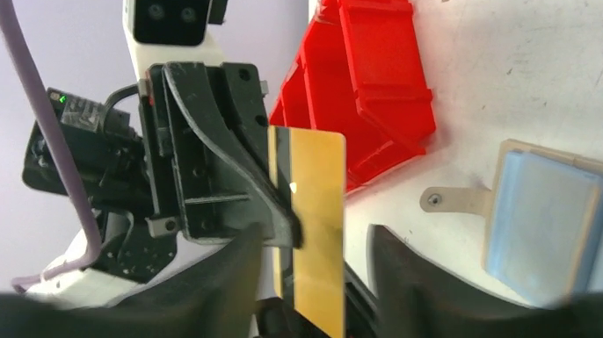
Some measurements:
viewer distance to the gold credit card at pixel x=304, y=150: 16 cm
